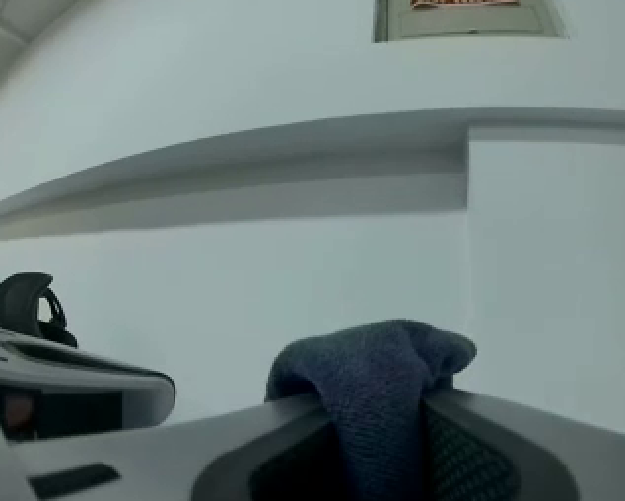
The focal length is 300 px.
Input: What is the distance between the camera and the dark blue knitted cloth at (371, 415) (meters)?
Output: Roughly 0.082 meters from the viewpoint.
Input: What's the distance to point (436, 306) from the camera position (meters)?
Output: That's 0.581 meters.
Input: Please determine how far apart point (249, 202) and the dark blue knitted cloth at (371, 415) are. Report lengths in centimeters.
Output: Roughly 75.9 centimeters.
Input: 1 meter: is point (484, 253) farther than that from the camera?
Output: no
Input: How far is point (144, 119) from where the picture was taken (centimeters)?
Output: Approximately 78.7 centimeters.
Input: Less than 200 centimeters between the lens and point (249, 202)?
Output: yes
